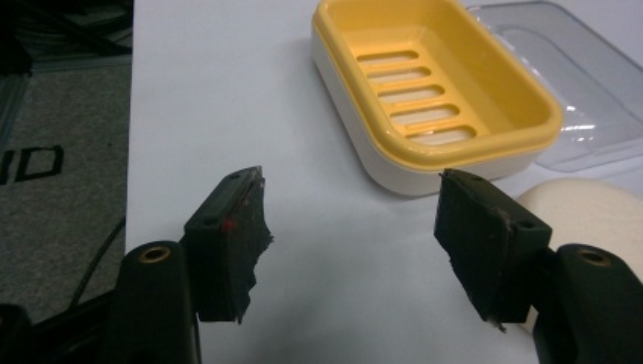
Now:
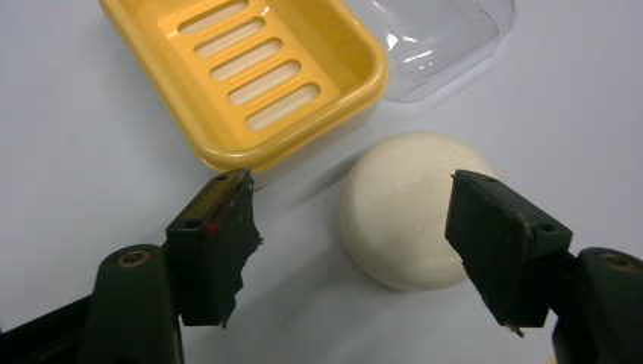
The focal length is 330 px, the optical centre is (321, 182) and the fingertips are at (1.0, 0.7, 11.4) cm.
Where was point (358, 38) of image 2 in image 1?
[533, 91]
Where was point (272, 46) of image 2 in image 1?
[432, 92]
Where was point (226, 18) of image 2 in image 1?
[397, 62]
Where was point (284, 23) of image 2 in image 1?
[448, 76]
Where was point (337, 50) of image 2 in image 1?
[500, 103]
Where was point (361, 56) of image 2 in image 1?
[531, 108]
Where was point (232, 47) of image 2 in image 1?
[400, 82]
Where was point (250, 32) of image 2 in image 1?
[415, 77]
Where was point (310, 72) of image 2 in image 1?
[467, 117]
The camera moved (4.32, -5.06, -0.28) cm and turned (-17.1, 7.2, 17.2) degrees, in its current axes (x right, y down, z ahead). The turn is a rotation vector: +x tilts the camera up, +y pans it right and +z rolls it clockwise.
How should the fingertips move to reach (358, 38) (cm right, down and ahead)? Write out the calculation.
In image 1: (533, 91)
Lens distortion: small
Without the rotation = (533, 91) rotated by (17.1, -7.2, -17.2) degrees = (454, -78)
Shift in y = -78 − 38 = -116 px
Pixels from centre = -78 − 182 = -260 px
Depth = (focal length × move down − pixels from centre × move ahead) ÷ shift = (330 × (-5.06) − (-260) × (-0.28)) ÷ (-116) = (-1669.8 − 72.8) ÷ (-116) = -1742.6 ÷ (-116) = 15.0 cm
Right of the camera = (x − centre x) × depth ÷ focal length = (358 − 321) × 15.0 ÷ 330 = 1.7 cm
Down from the camera = (y − centre y) × depth ÷ focal length = (38 − 182) × 15.0 ÷ 330 = -6.5 cm
From the fingertips = (right, down, depth) − fingertips = (1.7, -6.5, 15.0) − (1.0, 0.7, 11.4) = (0.7, -7.2, 3.6) cm
Between the fingers? no
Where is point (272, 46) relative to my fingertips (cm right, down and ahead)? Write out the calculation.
In image 1: (432, 92)
Lens distortion: small
Without the rotation = (432, 92) rotated by (17.1, -7.2, -17.2) degrees = (350, -49)
Shift in y = -49 − 46 = -95 px
Pixels from centre = -49 − 182 = -231 px
Depth = (focal length × move down − pixels from centre × move ahead) ÷ shift = (330 × (-5.06) − (-231) × (-0.28)) ÷ (-95) = (-1669.8 − 64.68) ÷ (-95) = -1734.48 ÷ (-95) = 18.3 cm
Right of the camera = (x − centre x) × depth ÷ focal length = (272 − 321) × 18.3 ÷ 330 = -2.7 cm
Down from the camera = (y − centre y) × depth ÷ focal length = (46 − 182) × 18.3 ÷ 330 = -7.5 cm
From the fingertips = (right, down, depth) − fingertips = (-2.7, -7.5, 18.3) − (1.0, 0.7, 11.4) = (-3.7, -8.2, 6.9) cm
Between the fingers? no
